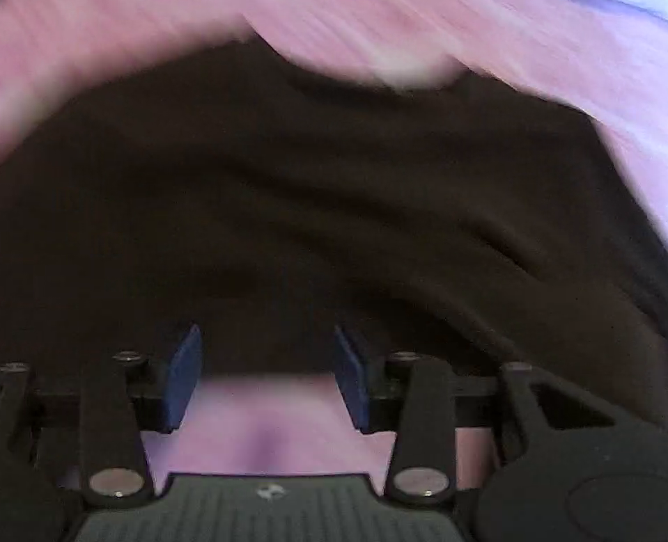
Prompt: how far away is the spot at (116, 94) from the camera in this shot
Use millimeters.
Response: 268 millimeters

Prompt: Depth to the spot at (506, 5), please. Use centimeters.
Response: 51.1 centimeters

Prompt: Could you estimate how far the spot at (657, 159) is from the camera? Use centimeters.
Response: 48.3 centimeters

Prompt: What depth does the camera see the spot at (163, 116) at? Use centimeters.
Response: 27.3 centimeters

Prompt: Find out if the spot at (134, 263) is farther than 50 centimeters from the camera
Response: No

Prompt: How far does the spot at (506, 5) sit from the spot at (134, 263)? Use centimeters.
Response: 50.3 centimeters

